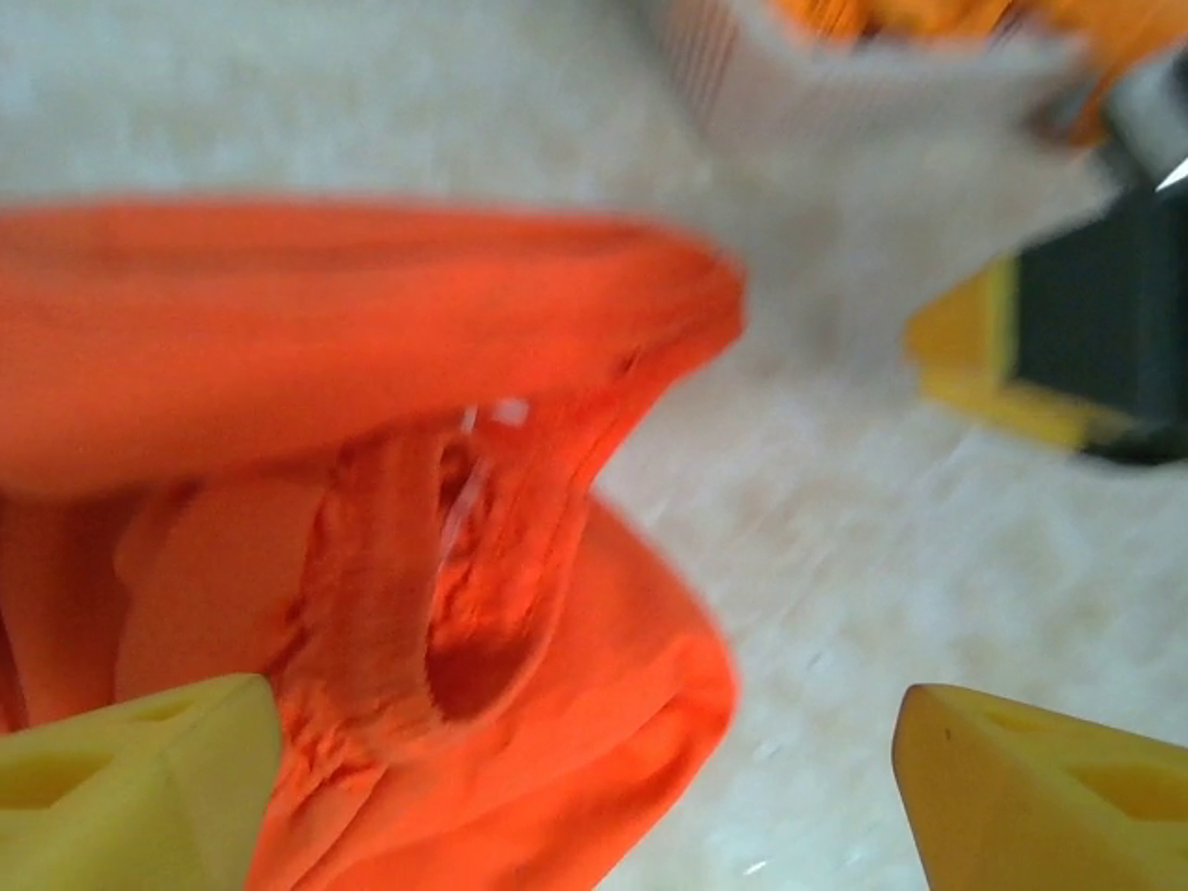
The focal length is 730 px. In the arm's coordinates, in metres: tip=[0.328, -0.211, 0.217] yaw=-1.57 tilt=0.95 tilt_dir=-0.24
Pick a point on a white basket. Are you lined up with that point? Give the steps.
White basket: at (765, 84)
Going straight down, the gripper lands at: (425, 770)
Gap right in the image ≈ 0.135 m
Gap up in the image ≈ 0.324 m
Image right, in the arm's axes = (cos(yaw), sin(yaw)) = (cos(-1.57), sin(-1.57)) = (0.001, -1.000)
Image up, in the arm's axes = (-sin(yaw), cos(yaw)) = (1.000, 0.001)
Move = gap right × image right + gap up × image up = 0.135 × (0.001, -1.000) + 0.324 × (1.000, 0.001) = (0.324, -0.135) m
Target = tip + move = (0.328, -0.211) + (0.324, -0.135) = (0.652, -0.346) m
Length of the move = √(0.324² + (-0.135)²) = 0.351 m
Lined up (within 0.02 m)? 0.351 ≥ 0.02, so no
